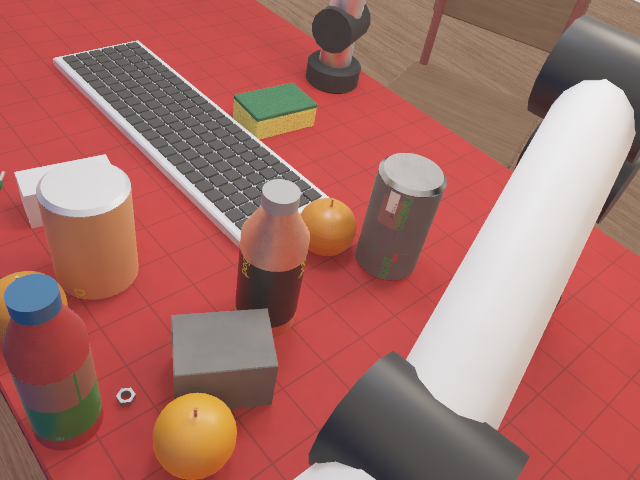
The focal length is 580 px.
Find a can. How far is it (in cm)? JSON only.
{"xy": [399, 215], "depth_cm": 54.1}
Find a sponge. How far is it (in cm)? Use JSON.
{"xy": [274, 110], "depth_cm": 74.6}
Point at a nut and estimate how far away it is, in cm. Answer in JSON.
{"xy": [124, 393], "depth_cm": 46.7}
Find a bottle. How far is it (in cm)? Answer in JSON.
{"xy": [51, 364], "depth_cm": 36.0}
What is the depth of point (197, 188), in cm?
64.4
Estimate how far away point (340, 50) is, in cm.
82.0
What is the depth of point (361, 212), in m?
0.68
